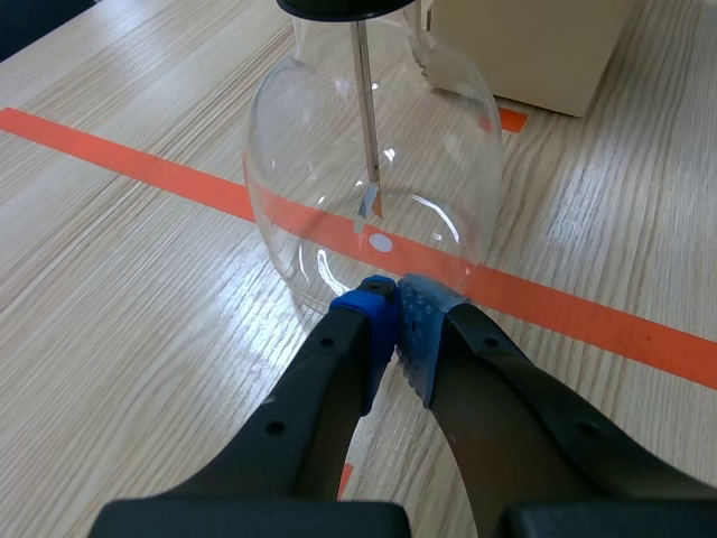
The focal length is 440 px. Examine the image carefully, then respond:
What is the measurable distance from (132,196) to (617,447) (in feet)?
0.805

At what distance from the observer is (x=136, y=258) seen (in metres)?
0.212

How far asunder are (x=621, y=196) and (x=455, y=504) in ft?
0.541

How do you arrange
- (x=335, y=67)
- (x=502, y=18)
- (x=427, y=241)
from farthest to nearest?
1. (x=502, y=18)
2. (x=427, y=241)
3. (x=335, y=67)

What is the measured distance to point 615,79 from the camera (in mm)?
266

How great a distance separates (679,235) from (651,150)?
0.059m

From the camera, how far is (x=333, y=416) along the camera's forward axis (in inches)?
3.70

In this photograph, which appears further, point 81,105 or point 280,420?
point 81,105

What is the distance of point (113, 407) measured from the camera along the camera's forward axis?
17.1cm

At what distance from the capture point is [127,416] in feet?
0.552

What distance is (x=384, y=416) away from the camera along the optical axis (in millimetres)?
161

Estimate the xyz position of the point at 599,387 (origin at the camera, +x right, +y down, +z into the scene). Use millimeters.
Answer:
(88, 40, 161)

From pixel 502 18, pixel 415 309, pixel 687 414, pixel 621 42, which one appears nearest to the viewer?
pixel 415 309

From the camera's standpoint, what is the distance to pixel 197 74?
300mm

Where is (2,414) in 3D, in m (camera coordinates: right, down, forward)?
(-0.142, 0.054, 0.172)

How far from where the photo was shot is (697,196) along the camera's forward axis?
8.22 inches

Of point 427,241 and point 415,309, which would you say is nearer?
point 415,309

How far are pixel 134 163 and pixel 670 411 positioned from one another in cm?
28.4

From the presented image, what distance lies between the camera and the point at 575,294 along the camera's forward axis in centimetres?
18.4

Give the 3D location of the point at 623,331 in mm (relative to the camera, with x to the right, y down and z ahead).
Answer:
(104, 21, 173)

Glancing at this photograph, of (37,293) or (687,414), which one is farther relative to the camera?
(37,293)

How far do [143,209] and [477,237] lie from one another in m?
0.171

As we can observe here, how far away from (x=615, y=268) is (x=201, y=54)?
0.995 ft
